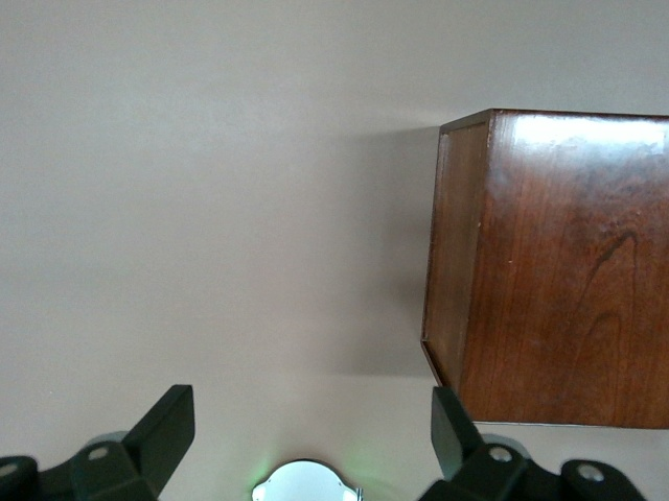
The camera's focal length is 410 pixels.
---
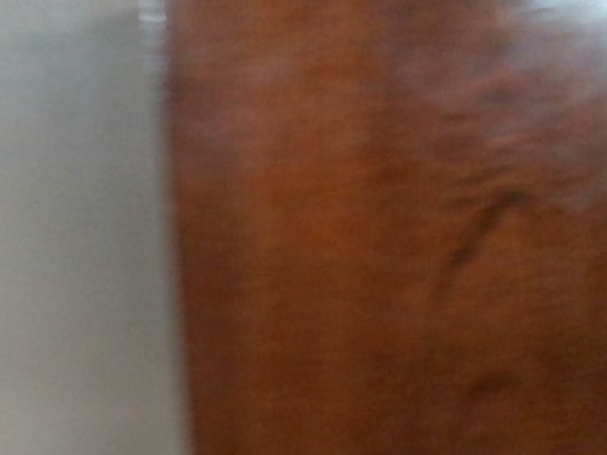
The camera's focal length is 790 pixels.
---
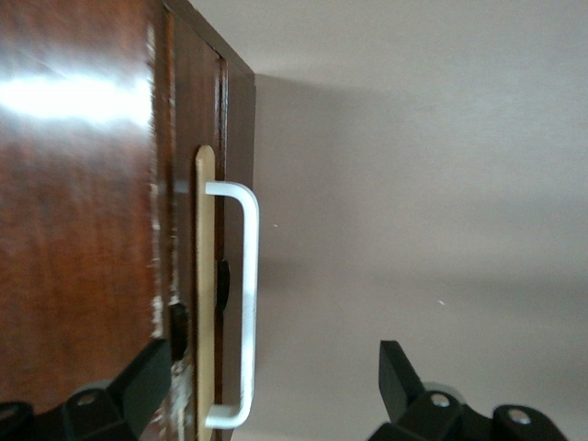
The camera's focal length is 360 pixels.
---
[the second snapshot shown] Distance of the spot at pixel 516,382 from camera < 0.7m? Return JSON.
{"estimate": true}
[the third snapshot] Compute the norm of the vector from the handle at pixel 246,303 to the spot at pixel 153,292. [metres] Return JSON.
{"estimate_m": 0.069}
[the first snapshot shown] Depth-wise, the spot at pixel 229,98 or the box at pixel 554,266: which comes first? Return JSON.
{"estimate": "box at pixel 554,266"}
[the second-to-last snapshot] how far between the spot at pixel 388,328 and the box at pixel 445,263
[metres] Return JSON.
{"estimate_m": 0.040}
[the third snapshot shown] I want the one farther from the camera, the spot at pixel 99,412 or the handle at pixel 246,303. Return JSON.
{"estimate": "handle at pixel 246,303"}
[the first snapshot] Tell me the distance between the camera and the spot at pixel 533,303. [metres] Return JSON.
{"estimate_m": 0.433}
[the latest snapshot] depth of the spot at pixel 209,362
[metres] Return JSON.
{"estimate_m": 0.236}
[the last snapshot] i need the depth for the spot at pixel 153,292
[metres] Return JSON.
{"estimate_m": 0.166}
